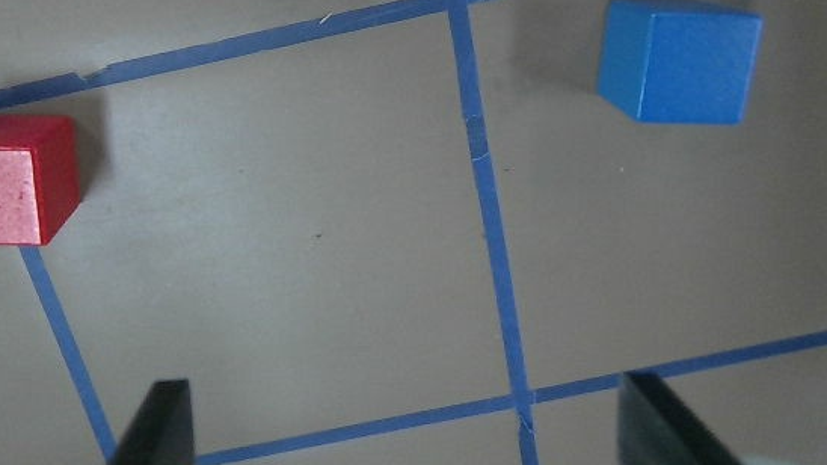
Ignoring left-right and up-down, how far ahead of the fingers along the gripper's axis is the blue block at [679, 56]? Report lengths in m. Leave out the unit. 0.151
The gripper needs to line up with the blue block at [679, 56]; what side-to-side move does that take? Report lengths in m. right: 0.130
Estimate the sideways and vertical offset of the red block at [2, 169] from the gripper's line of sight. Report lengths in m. left: 0.166 and up: 0.027
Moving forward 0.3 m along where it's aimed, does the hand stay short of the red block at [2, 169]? No.
